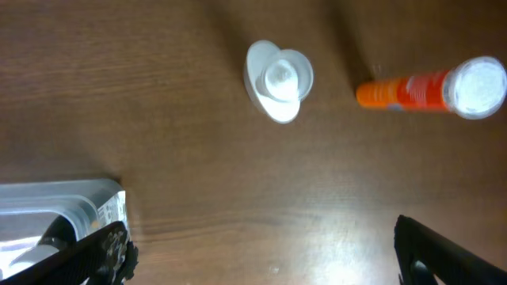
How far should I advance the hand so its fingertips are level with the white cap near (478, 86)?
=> 8.6 cm
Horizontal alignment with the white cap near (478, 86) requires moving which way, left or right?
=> Right
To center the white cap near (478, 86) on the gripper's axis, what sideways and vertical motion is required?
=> 13.9 cm to the right / 3.7 cm up
